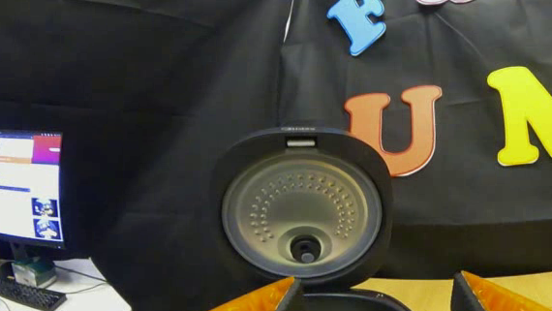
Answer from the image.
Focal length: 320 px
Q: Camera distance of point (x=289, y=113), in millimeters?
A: 1084 millimeters.
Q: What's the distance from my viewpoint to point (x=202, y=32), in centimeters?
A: Maybe 99.9 centimeters.
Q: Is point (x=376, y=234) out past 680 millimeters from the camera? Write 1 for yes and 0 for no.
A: 0
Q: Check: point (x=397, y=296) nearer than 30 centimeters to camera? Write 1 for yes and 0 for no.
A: 0
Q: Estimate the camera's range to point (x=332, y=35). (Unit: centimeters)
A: 104.5 centimeters, roughly.
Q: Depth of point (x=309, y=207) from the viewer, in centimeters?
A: 37.1 centimeters from the camera.
